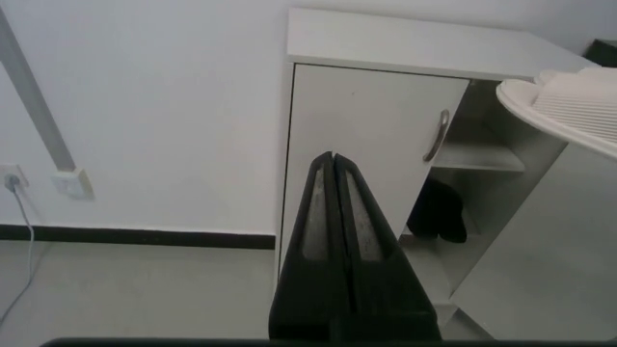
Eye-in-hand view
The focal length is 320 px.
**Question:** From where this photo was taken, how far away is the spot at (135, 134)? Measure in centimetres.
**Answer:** 88.4 centimetres.

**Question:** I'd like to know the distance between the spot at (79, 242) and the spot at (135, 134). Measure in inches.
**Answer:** 22.0 inches.

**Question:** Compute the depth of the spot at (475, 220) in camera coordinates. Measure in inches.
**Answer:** 35.3 inches.

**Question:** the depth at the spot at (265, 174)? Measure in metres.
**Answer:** 0.997 metres.

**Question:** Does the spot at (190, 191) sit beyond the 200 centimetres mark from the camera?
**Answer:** No.

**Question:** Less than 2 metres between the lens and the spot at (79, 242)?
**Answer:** Yes.

